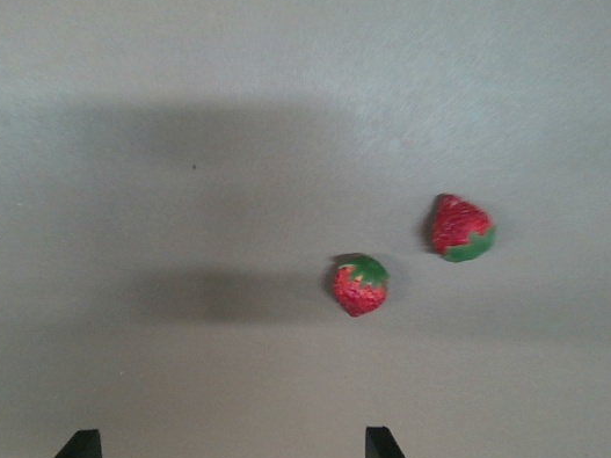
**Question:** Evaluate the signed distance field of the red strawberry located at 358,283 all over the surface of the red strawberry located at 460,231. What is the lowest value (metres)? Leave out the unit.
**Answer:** 0.03

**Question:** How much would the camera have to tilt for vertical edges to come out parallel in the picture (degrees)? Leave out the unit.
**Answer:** 77

